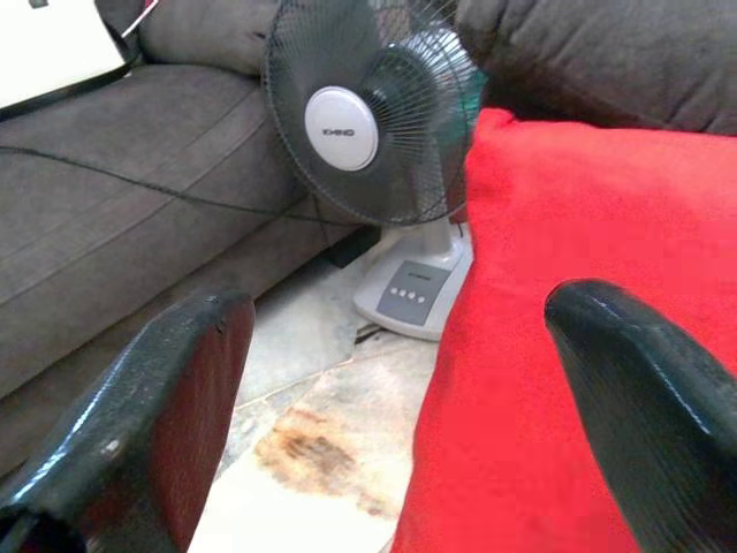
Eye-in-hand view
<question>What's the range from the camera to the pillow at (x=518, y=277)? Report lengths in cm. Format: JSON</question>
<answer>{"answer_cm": 28.7}</answer>
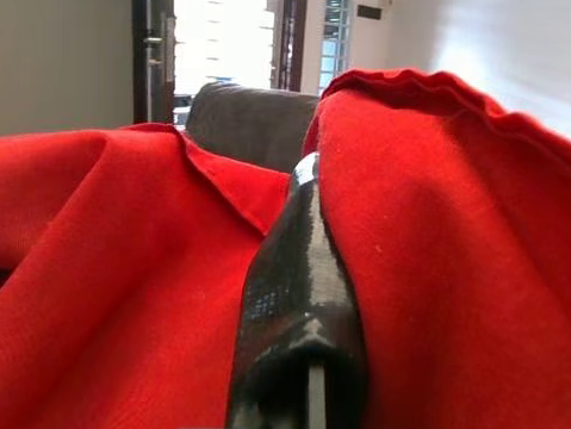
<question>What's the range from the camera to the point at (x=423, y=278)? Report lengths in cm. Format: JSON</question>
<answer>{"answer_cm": 6.1}</answer>
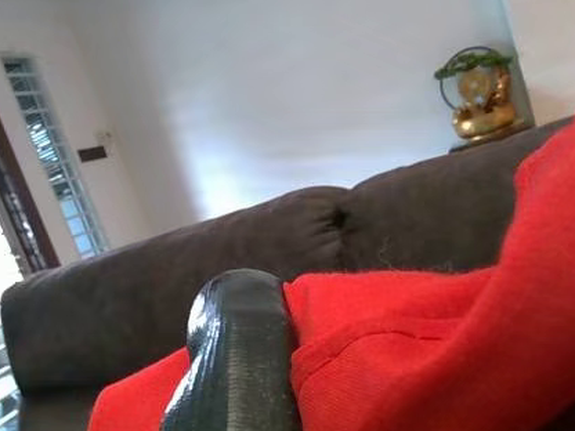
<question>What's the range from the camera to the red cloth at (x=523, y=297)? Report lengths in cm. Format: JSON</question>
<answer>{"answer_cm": 7.4}</answer>
